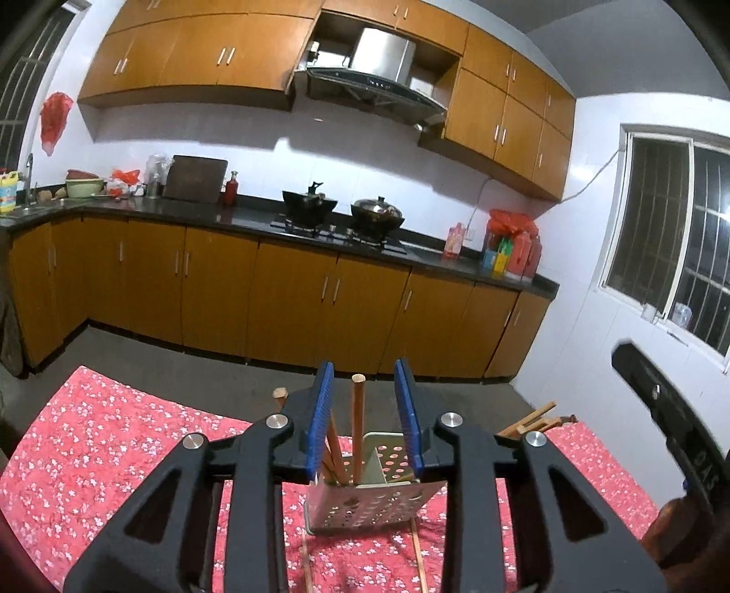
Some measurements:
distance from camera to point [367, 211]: 148.5cm
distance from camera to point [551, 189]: 163.0cm
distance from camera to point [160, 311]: 120.8cm
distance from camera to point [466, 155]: 157.8cm
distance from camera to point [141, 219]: 102.7cm
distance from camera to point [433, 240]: 196.5cm
